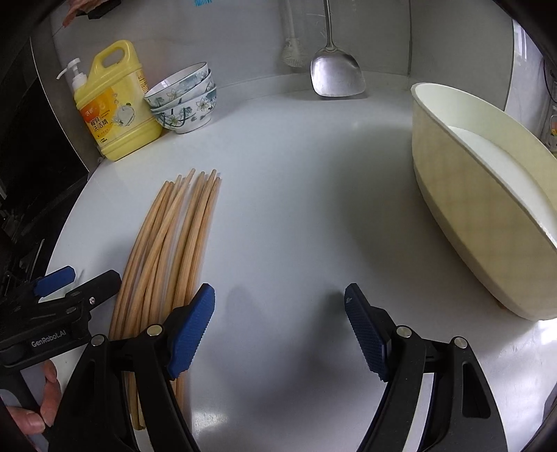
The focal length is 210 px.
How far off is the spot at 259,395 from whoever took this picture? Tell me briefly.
3.7 inches from the camera.
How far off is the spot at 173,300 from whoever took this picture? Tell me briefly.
5.2 inches from the camera.
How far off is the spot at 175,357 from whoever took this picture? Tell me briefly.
2.6 inches from the camera.
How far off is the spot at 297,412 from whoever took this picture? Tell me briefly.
3.4 inches from the camera.
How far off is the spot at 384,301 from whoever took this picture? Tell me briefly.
4.6 inches from the camera.
